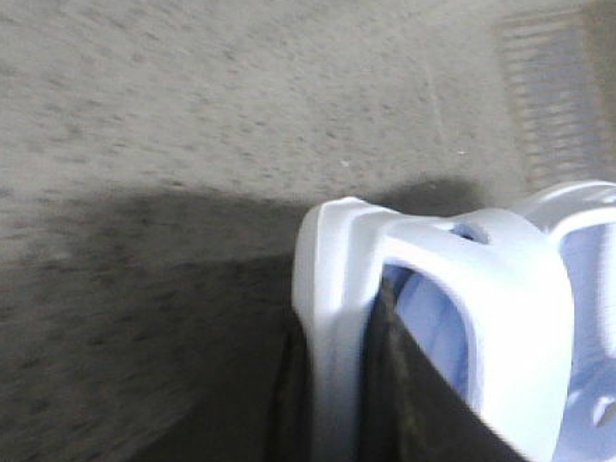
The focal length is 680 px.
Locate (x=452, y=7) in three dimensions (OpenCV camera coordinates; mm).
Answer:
(92, -143, 430)

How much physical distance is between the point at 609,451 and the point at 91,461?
6.39 inches

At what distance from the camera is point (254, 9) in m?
0.266

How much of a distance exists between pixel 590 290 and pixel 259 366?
0.559ft

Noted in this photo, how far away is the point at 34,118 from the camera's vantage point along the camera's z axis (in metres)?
0.183

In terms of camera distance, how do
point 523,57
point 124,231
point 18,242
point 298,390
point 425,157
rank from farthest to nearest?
point 523,57 > point 425,157 > point 124,231 > point 18,242 > point 298,390

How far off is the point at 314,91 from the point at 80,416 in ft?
0.538

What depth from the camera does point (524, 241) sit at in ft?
0.543

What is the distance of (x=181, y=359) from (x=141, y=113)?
0.076m

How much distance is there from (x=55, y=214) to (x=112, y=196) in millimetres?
19

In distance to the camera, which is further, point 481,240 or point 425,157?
point 425,157

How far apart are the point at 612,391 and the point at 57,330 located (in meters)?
0.180

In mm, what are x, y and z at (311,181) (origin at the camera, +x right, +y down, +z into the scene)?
(1, -20, 272)

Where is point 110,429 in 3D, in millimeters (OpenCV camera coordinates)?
(-51, 51, 182)

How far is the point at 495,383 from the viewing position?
14.8 cm

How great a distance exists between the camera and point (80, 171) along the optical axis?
190mm

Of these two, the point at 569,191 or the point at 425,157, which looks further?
the point at 425,157

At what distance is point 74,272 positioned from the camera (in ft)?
0.600

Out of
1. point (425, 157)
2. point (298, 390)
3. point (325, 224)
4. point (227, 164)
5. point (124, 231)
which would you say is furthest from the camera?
point (425, 157)

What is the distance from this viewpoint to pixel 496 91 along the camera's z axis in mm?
461

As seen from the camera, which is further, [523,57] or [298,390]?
[523,57]

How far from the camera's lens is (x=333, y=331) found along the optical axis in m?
0.117

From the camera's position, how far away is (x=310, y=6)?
298 millimetres
